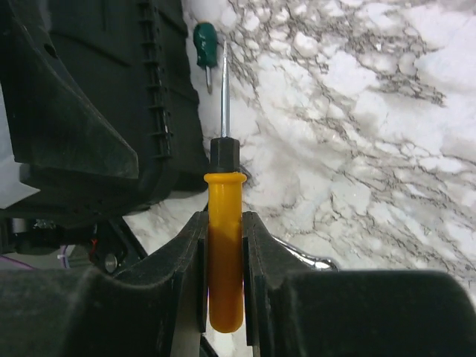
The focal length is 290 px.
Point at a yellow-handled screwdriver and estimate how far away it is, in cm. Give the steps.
Position in the image: (225, 180)
Opposite edges: (208, 187), (241, 187)
Size in pixels = 241 - 208 = 33 px
True size ~ 1.5 cm
Distance from the camera = focal length * true size / size in pixels = 290 * 1.5 / 33 = 13.2 cm
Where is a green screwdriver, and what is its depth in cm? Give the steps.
Position in the image: (205, 39)
Opposite edges: (197, 58), (216, 58)
Size in pixels = 216 - 197 = 19 px
True size ~ 2.7 cm
Distance from the camera = focal length * true size / size in pixels = 290 * 2.7 / 19 = 41.2 cm
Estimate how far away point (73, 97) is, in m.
0.147
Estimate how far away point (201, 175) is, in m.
0.366
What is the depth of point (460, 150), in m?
0.260
